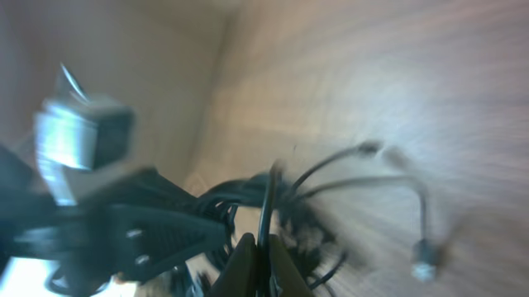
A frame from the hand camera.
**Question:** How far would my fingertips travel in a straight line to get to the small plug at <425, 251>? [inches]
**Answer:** 7.6 inches.

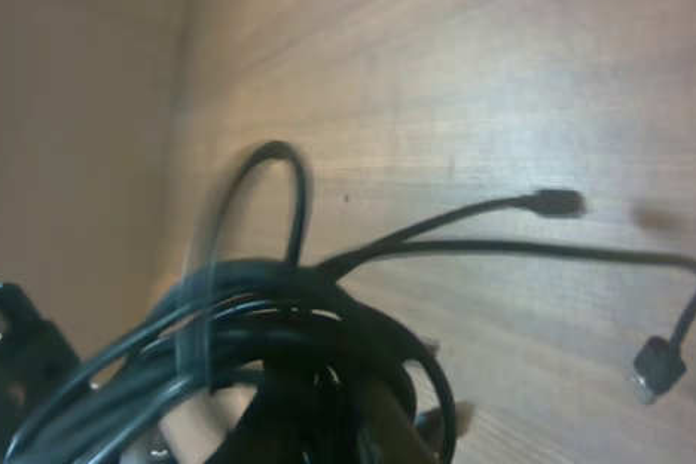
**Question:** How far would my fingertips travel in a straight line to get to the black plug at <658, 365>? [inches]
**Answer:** 6.8 inches.

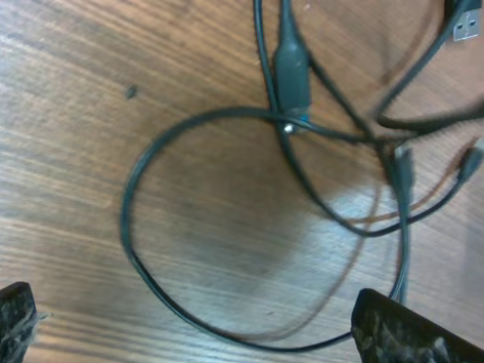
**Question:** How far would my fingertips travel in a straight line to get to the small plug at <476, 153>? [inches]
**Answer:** 8.5 inches.

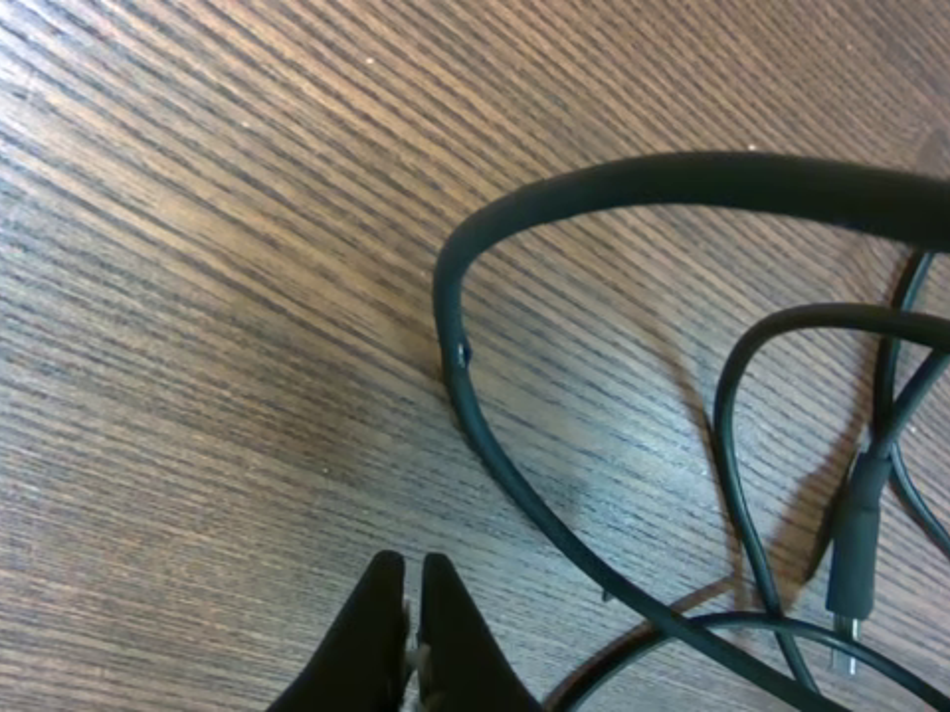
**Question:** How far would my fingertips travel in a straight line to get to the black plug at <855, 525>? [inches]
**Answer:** 4.8 inches.

